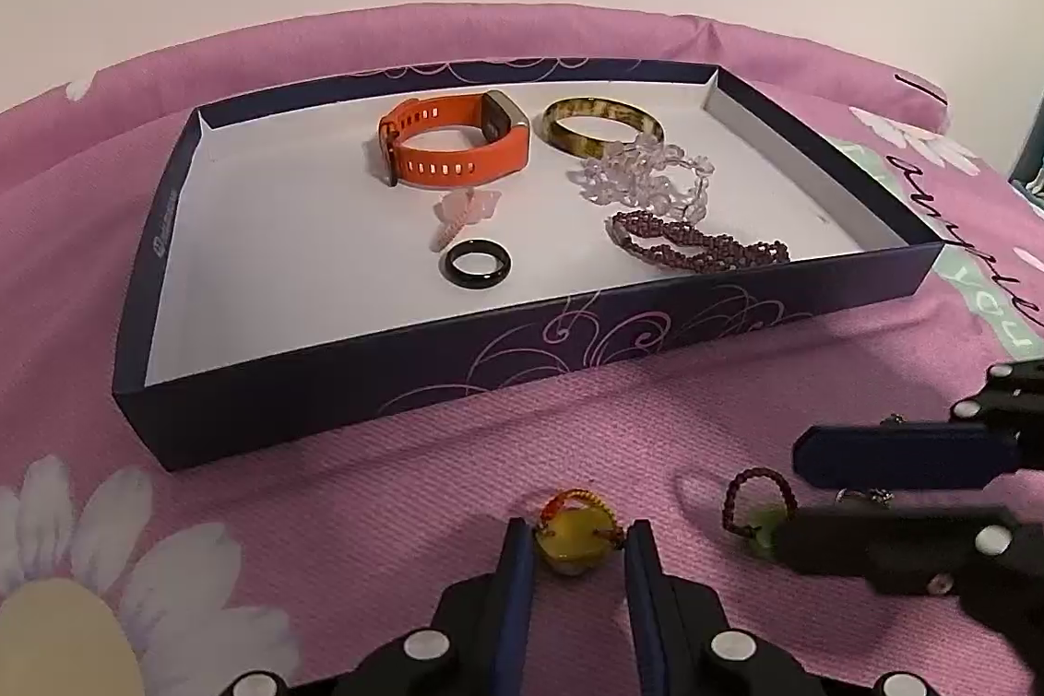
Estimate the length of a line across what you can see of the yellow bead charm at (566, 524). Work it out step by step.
Actual size ~ 1.9 cm
Endpoints: (545, 503), (604, 561)
Apparent size = sqrt((604 - 545)**2 + (561 - 503)**2) = 83 px
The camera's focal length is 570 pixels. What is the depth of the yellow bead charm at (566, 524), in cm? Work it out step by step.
Depth = focal length * actual size / apparent size = 570 * 1.9 / 83 = 13.0 cm
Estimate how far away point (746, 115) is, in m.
0.293
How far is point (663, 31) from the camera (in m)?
0.344
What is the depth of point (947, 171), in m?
0.360
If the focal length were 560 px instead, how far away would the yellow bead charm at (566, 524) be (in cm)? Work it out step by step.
Depth = focal length * actual size / apparent size = 560 * 1.9 / 83 = 12.8 cm
